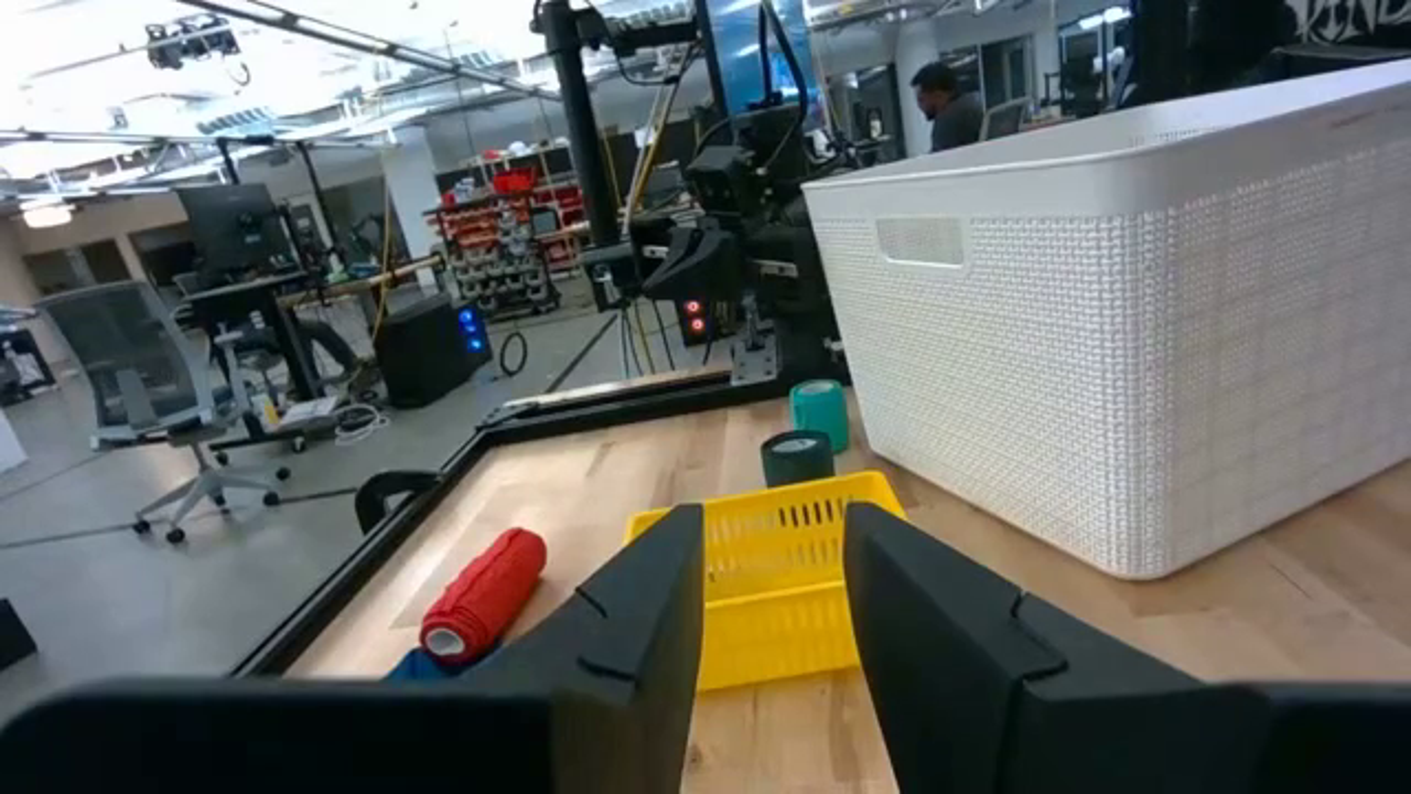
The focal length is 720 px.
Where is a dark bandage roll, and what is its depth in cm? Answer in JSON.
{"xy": [796, 453], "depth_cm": 48.1}
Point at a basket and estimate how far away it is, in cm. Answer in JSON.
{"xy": [777, 636], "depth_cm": 33.6}
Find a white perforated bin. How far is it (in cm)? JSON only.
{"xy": [1118, 279], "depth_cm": 29.4}
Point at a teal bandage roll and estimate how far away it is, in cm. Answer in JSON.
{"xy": [816, 398], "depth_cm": 59.3}
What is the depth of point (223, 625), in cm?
229.2
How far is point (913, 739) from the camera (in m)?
0.080
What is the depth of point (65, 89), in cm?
458.3
